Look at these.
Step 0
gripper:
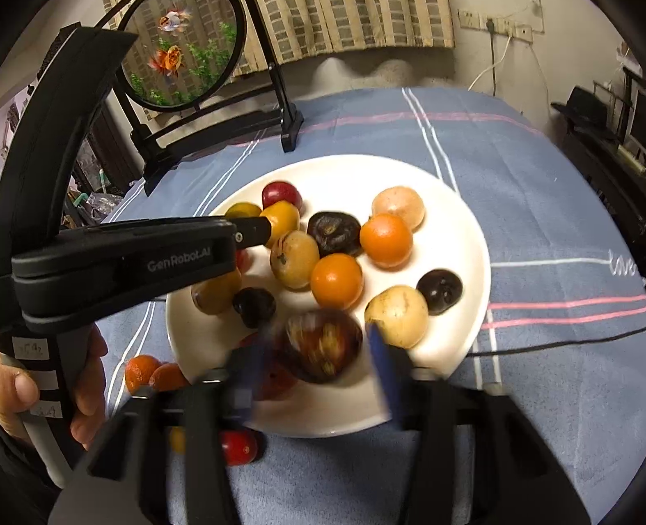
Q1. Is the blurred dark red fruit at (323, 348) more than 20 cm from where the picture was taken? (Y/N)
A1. N.

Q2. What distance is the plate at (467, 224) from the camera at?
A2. 16.4 cm.

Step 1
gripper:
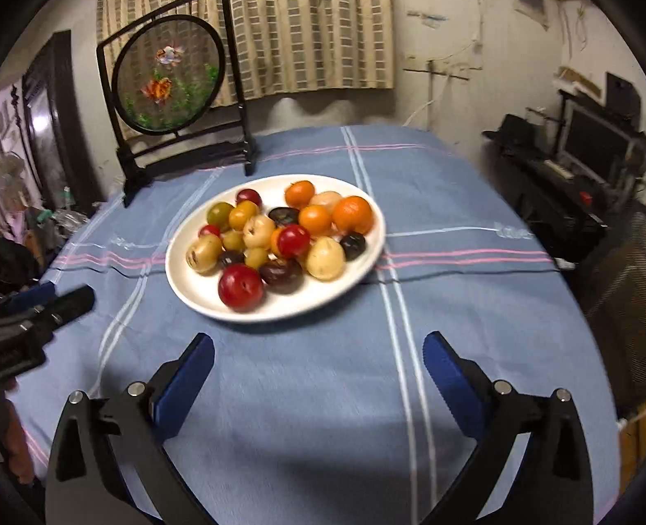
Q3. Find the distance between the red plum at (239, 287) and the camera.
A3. 20.5 cm.

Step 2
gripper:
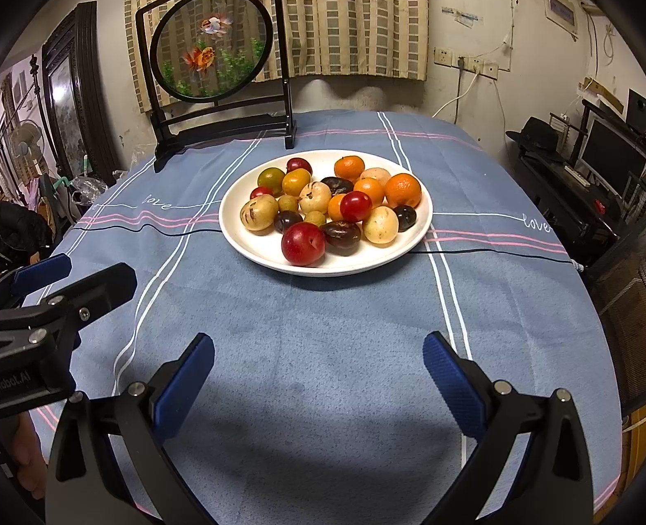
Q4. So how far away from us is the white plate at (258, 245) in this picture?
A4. 27.0 cm.

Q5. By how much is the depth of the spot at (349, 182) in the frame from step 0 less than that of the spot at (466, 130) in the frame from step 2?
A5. 72.6 cm.

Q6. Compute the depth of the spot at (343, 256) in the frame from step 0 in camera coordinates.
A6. 16.5 cm.

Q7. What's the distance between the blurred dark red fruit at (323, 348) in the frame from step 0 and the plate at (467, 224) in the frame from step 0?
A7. 13.9 cm.

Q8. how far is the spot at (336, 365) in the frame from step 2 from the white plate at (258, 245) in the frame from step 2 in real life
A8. 15.4 cm.

